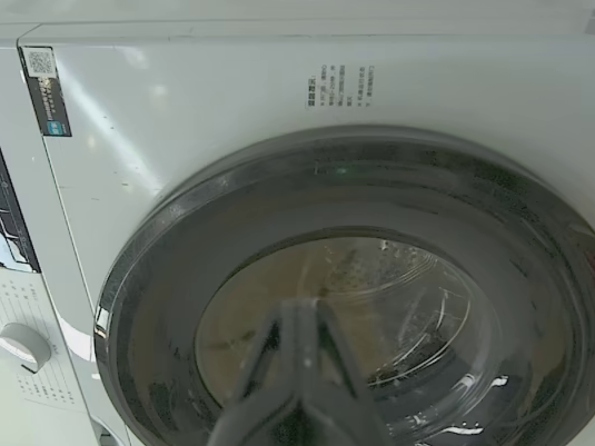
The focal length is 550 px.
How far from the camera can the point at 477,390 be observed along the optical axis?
1.830 feet

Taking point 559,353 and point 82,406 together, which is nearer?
point 559,353

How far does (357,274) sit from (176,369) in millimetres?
200

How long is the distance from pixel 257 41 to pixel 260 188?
9.7 centimetres

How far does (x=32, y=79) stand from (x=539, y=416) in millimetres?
533

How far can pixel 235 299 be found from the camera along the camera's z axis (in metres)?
0.51

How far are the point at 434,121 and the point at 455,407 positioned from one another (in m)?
0.33

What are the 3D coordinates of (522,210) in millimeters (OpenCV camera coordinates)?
(165, -9, 407)

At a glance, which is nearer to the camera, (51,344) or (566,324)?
(566,324)

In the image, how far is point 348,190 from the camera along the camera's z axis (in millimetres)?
402

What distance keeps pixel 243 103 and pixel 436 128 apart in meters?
0.14

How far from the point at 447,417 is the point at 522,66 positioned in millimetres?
375

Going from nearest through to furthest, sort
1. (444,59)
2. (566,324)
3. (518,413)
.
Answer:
(444,59), (566,324), (518,413)

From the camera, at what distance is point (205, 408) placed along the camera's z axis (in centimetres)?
55.9

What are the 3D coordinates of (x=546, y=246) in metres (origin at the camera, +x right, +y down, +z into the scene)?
(0.191, 0.018, 0.423)

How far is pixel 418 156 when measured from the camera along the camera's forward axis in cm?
38.4

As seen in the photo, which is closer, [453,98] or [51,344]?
[453,98]

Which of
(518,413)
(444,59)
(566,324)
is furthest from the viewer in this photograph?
(518,413)

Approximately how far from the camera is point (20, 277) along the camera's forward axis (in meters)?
0.50

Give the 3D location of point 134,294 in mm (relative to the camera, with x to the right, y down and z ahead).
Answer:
(-135, 59, 451)

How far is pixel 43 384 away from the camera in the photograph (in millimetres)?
572

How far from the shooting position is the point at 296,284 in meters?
0.52

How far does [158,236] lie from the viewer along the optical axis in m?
0.42
